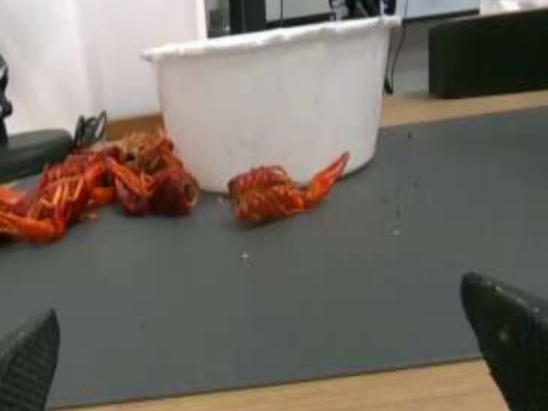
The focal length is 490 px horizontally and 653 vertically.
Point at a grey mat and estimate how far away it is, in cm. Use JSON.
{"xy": [296, 282], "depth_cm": 25.2}
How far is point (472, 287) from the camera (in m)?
0.115
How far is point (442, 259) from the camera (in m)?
0.253
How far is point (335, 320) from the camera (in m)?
0.216
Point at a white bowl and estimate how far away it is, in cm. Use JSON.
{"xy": [272, 98], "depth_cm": 34.9}
